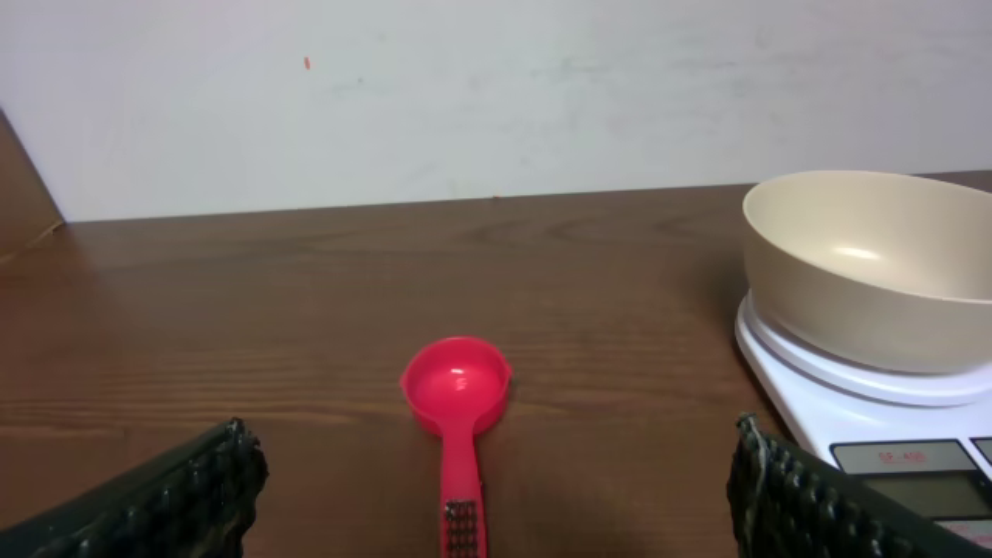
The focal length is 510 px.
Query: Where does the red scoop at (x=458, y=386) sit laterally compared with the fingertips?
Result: 27 mm to the left.
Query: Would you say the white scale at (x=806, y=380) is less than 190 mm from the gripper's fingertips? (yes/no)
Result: No.
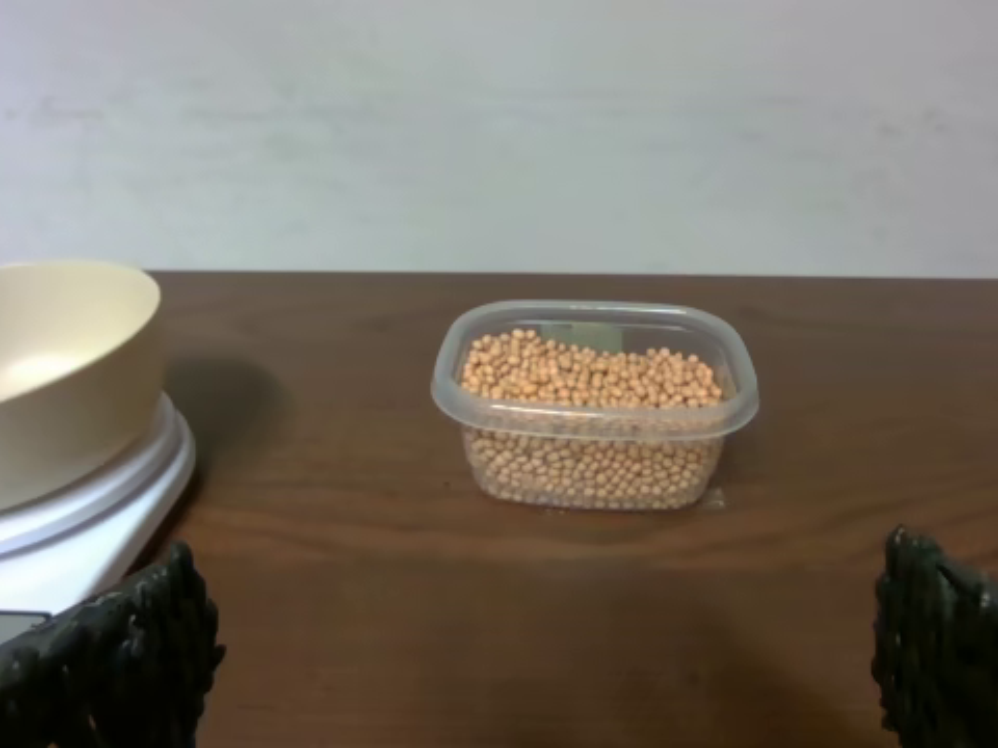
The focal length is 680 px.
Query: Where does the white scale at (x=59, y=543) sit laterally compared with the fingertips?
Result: 214 mm to the left.
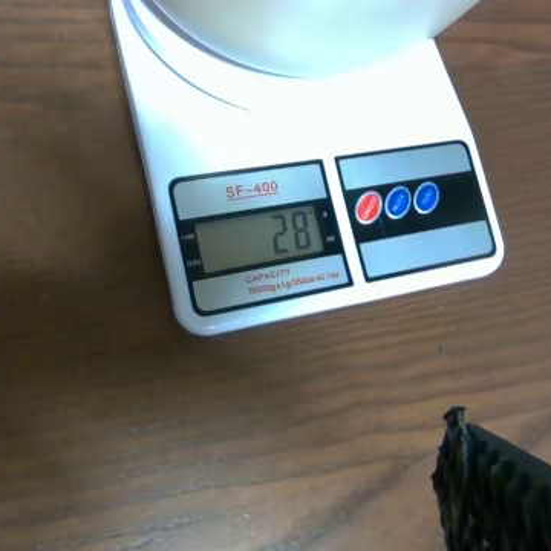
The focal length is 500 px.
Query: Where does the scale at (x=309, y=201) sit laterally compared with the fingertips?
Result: 44 mm to the right.
